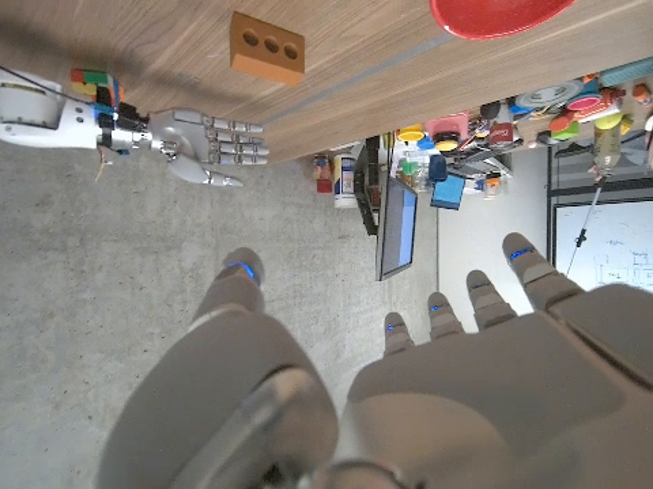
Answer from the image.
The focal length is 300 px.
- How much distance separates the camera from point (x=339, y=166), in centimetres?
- about 133.3cm
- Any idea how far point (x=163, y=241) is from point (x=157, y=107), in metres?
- about 0.427m
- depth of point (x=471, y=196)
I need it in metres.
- about 2.336m
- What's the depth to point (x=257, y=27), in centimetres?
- about 44.9cm
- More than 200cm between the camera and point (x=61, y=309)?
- no
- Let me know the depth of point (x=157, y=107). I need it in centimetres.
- about 75.3cm
